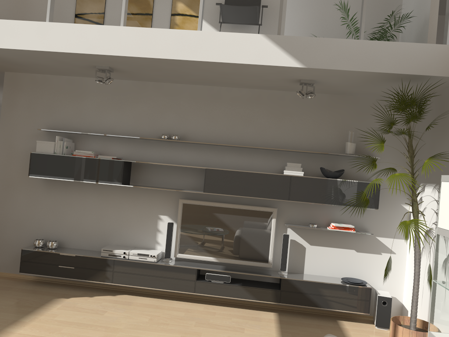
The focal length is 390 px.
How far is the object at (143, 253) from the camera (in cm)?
483.6
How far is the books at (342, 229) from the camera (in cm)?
465.5
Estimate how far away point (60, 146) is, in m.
4.962
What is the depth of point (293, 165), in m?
4.678
